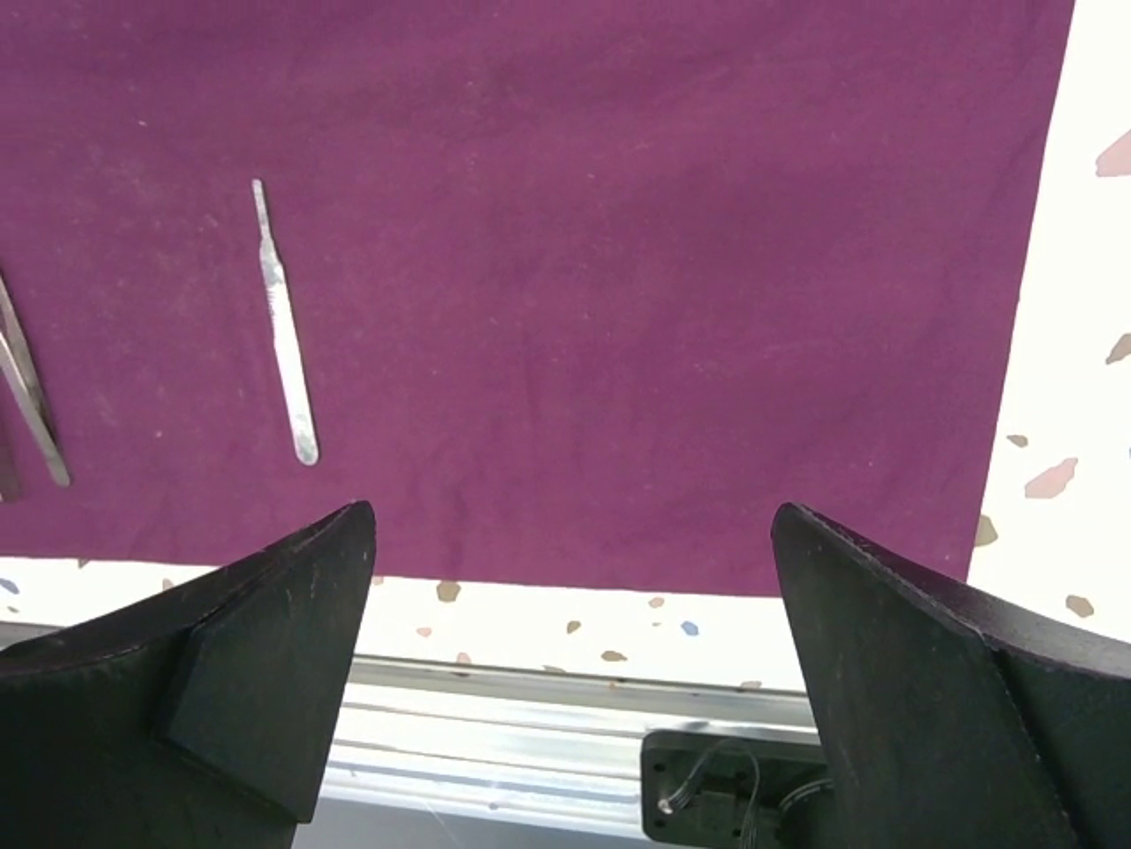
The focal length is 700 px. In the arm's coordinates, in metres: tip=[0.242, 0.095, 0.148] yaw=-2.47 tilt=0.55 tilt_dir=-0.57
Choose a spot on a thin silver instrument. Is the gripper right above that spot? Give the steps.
Thin silver instrument: at (288, 354)
Going straight down, the gripper lands at: (643, 360)
Error right in the image: about -0.155 m
Error up in the image: about -0.005 m
Image right, in the arm's axes = (cos(yaw), sin(yaw)) = (cos(-2.47), sin(-2.47)) = (-0.783, -0.622)
Image up, in the arm's axes = (-sin(yaw), cos(yaw)) = (0.622, -0.783)
Move = error right * image right + error up * image up = -0.155 * (-0.783, -0.622) + (-0.005) * (0.622, -0.783) = (0.118, 0.100) m
Goal = tip + move = (0.242, 0.095) + (0.118, 0.100) = (0.360, 0.195) m
Length of the move = sqrt(0.118^2 + 0.100^2) = 0.155 m
Lined up (within 0.02 m)? 0.155 >= 0.02, so no
